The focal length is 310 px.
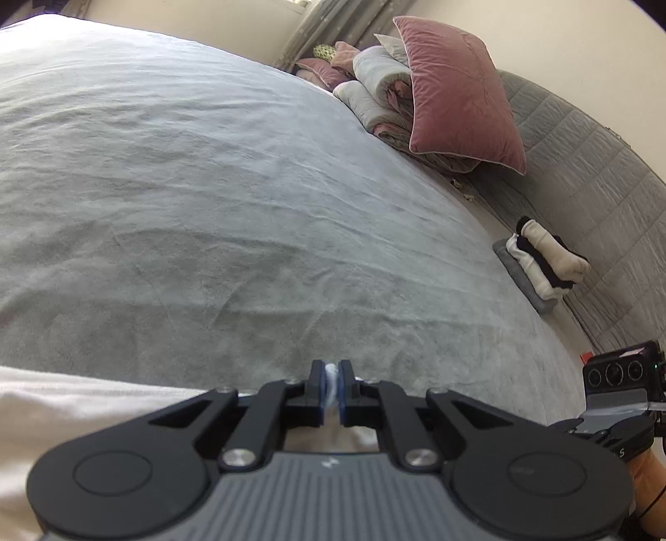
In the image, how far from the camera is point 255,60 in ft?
5.75

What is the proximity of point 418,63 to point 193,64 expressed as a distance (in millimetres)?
683

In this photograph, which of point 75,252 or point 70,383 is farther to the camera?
point 75,252

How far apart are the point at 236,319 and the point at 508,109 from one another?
1.09 m

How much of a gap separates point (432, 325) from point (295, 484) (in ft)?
0.80

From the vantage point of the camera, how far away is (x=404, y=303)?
271 millimetres

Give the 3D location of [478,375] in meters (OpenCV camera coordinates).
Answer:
(0.138, 0.077, 0.261)

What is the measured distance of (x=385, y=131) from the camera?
0.90m

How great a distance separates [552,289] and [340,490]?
0.70m

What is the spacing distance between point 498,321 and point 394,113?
81.8 cm

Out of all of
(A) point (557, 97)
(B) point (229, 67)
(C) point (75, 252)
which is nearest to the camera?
(C) point (75, 252)

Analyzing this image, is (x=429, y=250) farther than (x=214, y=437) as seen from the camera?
Yes

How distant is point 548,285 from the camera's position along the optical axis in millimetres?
558

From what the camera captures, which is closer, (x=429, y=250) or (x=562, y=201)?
(x=429, y=250)

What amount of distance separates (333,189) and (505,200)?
93.9 cm

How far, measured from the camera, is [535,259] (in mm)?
581

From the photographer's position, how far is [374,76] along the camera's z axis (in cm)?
88.4

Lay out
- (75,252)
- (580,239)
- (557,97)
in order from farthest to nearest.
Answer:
(557,97)
(580,239)
(75,252)

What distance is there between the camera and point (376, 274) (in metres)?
0.28

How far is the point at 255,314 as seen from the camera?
17.2 cm

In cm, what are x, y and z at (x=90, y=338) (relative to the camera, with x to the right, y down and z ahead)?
(-10.5, 2.0, 10.5)

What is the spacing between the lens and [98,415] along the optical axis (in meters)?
0.08

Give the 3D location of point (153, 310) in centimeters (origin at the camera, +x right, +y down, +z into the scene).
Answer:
(-8.7, 0.8, 13.5)
